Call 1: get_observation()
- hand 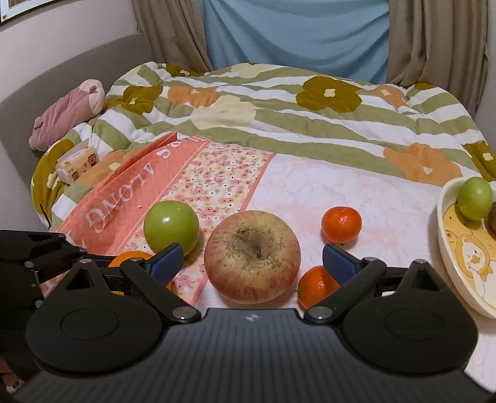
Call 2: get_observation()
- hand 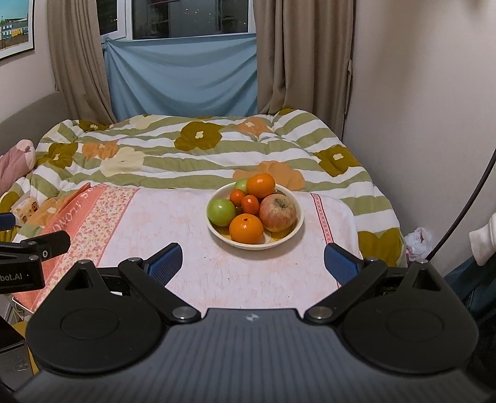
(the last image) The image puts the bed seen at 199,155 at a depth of 41 inches.
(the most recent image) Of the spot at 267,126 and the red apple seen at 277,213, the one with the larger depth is the spot at 267,126.
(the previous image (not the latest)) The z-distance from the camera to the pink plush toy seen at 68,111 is 27 inches.
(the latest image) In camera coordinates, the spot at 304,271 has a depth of 15 inches.
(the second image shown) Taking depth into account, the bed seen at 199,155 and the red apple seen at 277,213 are 28 inches apart.
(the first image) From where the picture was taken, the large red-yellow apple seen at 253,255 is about 6 inches away.
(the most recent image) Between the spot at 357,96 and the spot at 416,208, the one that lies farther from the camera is the spot at 357,96.
